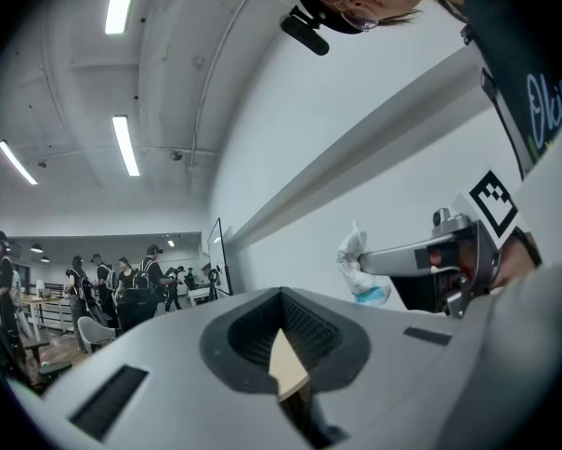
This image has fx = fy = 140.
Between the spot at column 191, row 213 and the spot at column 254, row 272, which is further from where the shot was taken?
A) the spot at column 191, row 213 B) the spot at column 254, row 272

A

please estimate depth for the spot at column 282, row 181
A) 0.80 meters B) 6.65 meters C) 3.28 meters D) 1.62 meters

A

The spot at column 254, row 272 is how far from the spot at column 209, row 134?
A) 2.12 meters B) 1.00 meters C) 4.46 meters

A

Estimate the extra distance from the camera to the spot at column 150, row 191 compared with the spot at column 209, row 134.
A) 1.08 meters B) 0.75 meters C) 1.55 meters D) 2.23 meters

B

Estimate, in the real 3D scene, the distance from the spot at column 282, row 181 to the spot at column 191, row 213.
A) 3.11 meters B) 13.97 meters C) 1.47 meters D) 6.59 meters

A

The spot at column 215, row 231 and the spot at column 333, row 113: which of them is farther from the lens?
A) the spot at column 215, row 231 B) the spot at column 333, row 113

A

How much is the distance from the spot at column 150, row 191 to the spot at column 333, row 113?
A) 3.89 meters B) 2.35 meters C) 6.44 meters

A

